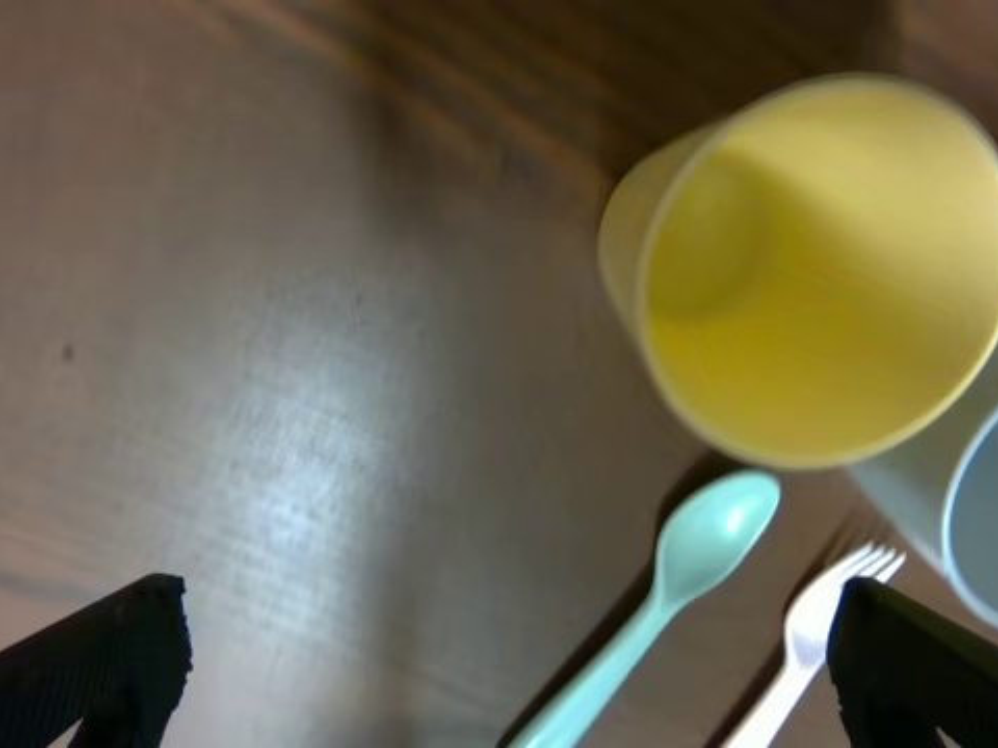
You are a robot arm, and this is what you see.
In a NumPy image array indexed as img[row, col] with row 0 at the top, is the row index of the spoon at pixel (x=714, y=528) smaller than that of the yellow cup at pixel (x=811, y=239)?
no
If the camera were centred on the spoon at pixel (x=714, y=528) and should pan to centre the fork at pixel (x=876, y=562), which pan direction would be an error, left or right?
left
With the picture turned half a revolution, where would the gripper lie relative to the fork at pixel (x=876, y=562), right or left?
right
